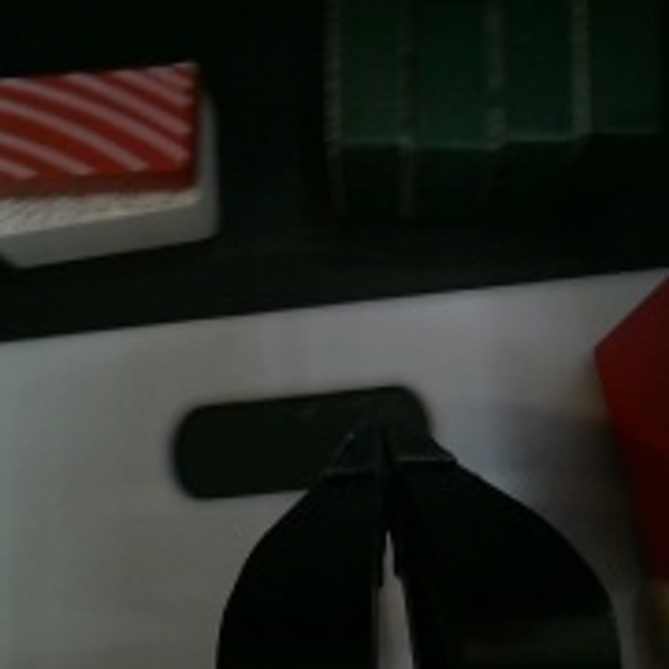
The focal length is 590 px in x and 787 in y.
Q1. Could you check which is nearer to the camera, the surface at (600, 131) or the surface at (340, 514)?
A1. surface at (340, 514)

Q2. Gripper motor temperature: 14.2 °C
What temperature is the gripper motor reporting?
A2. 14.2 °C

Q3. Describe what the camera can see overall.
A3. A dark gripper points at a pale, flat surface with a rounded dark slot or patch in it. Beyond it, on a dark background, are a red and white striped block and a dark green object with paler stripes. Part of something red shows at the right edge, and the whole scene is dimly lit.

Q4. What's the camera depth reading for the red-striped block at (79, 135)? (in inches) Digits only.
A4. 7.1

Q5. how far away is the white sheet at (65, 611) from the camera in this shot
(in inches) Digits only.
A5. 6.9

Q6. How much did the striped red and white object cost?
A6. The photo can't show what it cost.

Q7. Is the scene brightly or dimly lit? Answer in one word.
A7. Dimly

